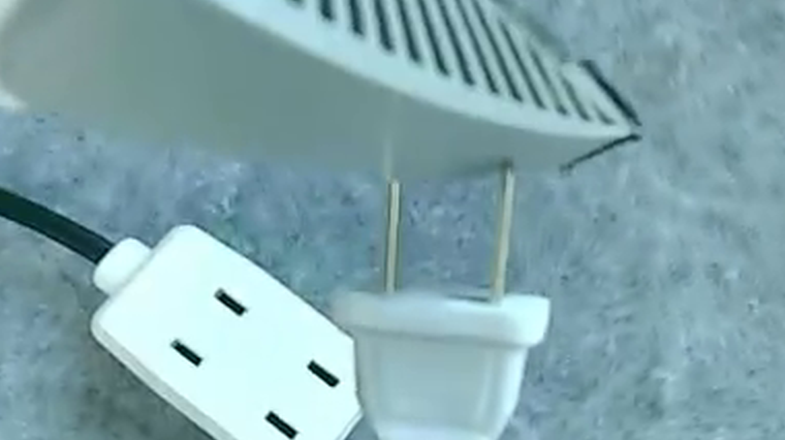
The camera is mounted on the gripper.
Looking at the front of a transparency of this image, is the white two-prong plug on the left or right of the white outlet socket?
right
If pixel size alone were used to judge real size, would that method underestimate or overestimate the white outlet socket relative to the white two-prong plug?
underestimate
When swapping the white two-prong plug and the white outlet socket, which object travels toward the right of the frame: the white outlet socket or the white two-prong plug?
the white outlet socket
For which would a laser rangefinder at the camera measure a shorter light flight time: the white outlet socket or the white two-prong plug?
the white two-prong plug
